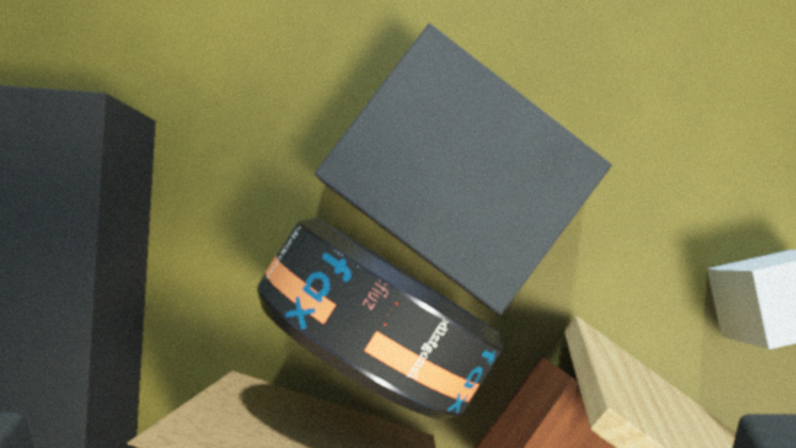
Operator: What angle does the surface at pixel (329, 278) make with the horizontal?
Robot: 28°
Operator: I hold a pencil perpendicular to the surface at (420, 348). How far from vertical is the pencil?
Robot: 19°
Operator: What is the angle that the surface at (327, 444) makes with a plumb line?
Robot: 0°
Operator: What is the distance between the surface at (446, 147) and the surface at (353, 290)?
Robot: 0.076 meters
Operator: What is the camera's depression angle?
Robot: 87°
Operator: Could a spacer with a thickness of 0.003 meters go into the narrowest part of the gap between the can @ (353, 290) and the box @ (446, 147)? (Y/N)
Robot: Y
